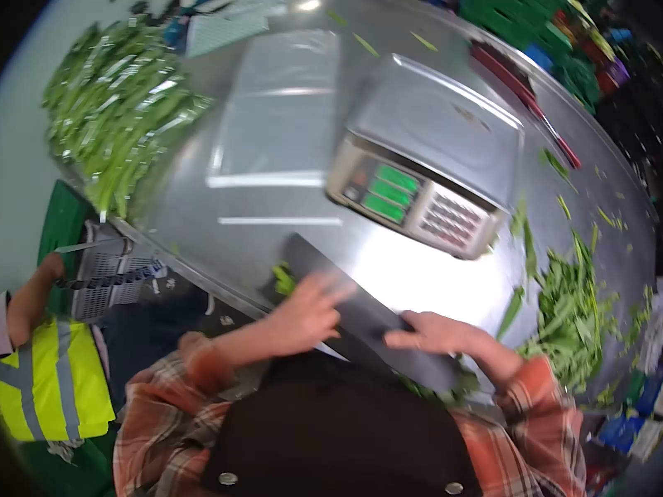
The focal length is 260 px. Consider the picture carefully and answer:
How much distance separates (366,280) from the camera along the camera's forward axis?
504mm

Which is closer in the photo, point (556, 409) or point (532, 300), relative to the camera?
point (556, 409)

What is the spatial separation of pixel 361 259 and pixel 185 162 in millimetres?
463

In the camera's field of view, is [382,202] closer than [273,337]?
No

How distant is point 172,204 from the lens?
497 mm

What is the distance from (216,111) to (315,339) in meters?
0.554

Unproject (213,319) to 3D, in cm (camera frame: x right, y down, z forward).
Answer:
(-60.7, 35.7, 116.6)

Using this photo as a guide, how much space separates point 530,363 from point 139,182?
0.850 m

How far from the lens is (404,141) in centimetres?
40.3

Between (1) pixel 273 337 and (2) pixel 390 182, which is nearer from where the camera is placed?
(1) pixel 273 337

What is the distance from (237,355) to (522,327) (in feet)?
1.956

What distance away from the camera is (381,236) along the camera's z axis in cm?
47.9

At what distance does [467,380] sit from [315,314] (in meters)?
0.267

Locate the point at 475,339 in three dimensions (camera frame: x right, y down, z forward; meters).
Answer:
(0.188, 0.122, 0.282)

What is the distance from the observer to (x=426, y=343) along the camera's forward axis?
30.7cm

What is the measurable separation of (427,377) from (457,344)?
8.4cm

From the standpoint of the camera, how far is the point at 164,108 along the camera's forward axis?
456mm

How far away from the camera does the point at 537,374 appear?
8.53 inches

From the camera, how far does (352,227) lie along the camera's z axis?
0.482 meters

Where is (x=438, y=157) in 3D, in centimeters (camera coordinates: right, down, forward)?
(18.2, -15.8, 39.4)

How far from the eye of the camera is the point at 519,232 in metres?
0.479
